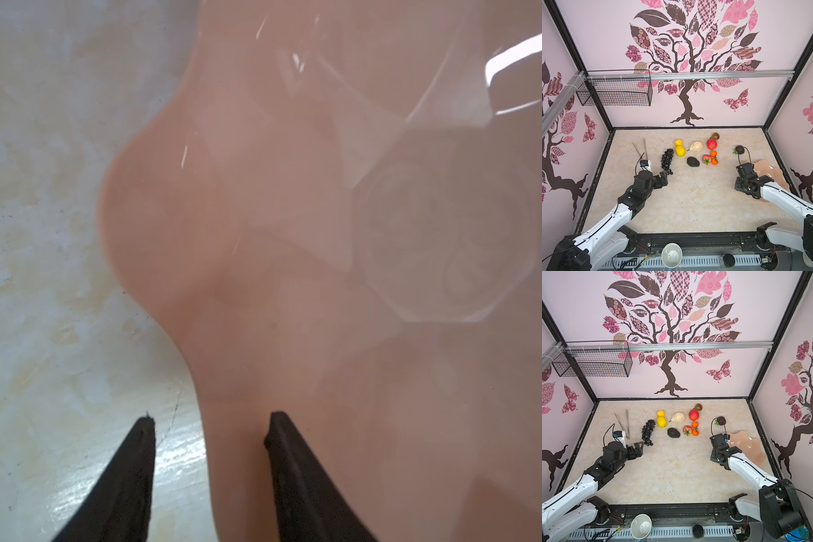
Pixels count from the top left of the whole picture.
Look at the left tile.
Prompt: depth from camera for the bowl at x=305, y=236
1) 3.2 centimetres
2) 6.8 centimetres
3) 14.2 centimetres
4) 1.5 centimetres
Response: 3

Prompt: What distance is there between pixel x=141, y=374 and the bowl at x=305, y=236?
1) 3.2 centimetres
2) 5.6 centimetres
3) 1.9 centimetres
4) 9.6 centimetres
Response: 4

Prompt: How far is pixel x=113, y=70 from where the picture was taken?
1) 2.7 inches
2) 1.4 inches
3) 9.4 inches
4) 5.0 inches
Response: 4

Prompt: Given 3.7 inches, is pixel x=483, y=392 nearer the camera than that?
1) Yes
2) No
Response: 2

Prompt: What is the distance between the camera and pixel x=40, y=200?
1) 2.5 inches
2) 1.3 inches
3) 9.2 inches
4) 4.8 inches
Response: 4

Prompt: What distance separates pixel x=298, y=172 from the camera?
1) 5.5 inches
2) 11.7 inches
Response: 1

